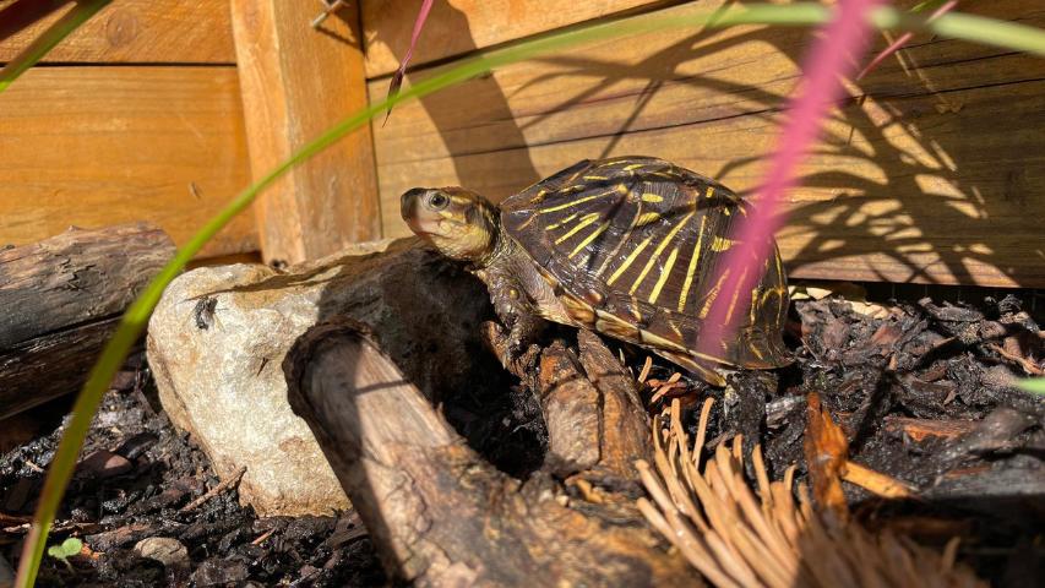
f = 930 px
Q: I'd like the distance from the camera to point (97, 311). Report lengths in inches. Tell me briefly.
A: The z-distance from the camera to point (97, 311) is 16.3 in.
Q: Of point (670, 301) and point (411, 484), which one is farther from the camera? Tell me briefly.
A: Comparing how far point (411, 484) and point (670, 301) are from the camera, the farther is point (670, 301).
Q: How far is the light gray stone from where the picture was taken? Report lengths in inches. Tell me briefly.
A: The depth of the light gray stone is 14.5 in.
